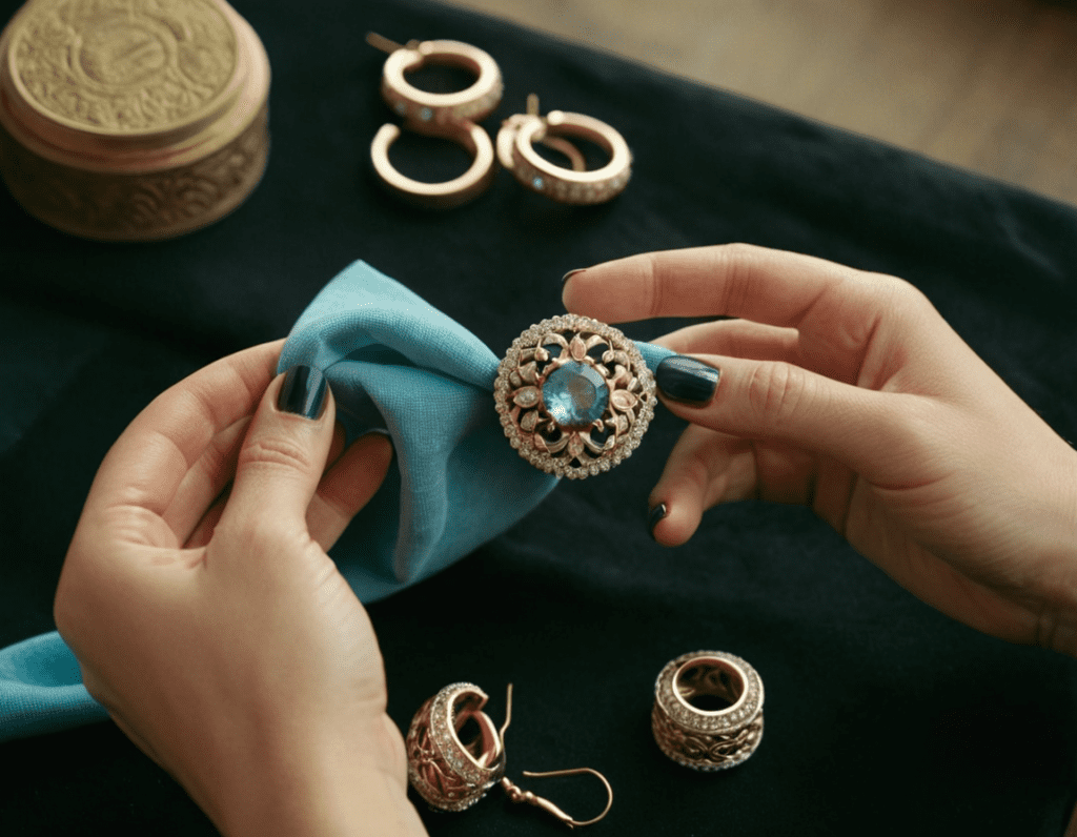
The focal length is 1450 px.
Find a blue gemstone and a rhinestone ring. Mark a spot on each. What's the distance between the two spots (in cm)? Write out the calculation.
Blue gemstone: at (575, 395), depth ≈ 37.6 cm
Rhinestone ring: at (573, 396), depth ≈ 37.6 cm
Gap across the image ≈ 0.1 cm
Depth gap = 37.6 − 37.6 = 0.0 cm
Straight-line distance = √(gap across the image² + depth gap²) = √(0.1² + 0.0²) = 0.1 cm
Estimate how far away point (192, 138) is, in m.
0.471
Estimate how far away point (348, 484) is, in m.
0.397
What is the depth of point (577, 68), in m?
0.553
